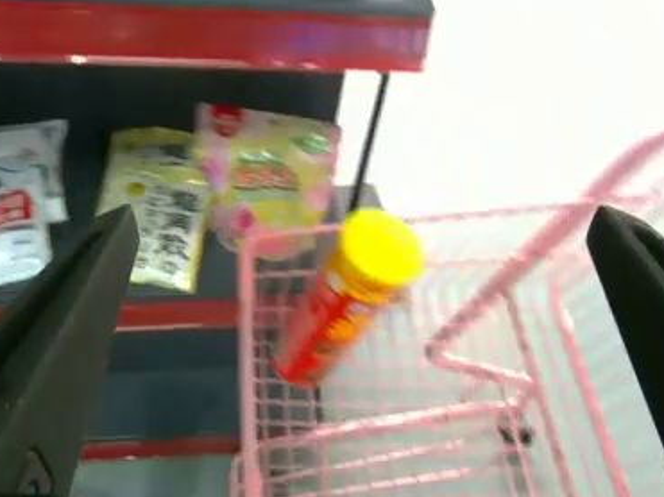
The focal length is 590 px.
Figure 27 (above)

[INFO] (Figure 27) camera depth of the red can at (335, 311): 19 in
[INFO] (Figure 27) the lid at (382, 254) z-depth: 18 in
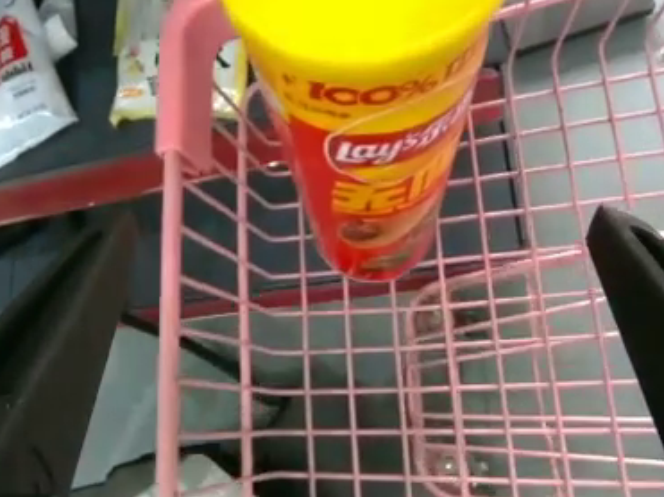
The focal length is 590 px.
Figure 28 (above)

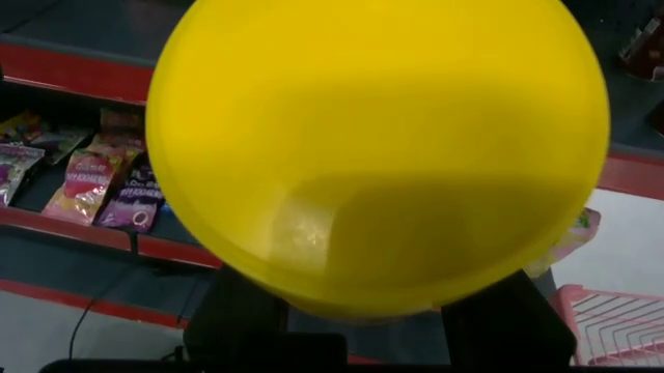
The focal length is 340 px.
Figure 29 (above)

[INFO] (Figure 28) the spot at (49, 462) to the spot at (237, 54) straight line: 18 in
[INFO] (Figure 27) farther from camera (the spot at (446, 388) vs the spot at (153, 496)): the spot at (446, 388)
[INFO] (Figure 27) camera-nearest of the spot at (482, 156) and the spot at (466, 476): the spot at (466, 476)
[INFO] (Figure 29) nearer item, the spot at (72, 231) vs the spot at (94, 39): the spot at (94, 39)
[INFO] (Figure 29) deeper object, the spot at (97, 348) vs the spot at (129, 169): the spot at (97, 348)
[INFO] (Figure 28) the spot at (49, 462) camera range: 3 in
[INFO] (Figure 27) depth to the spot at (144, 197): 31 in
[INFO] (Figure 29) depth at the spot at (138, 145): 32 in
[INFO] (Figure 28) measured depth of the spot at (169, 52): 10 in
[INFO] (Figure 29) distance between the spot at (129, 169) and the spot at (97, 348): 23 in
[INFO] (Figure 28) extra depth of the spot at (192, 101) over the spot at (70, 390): 6 in
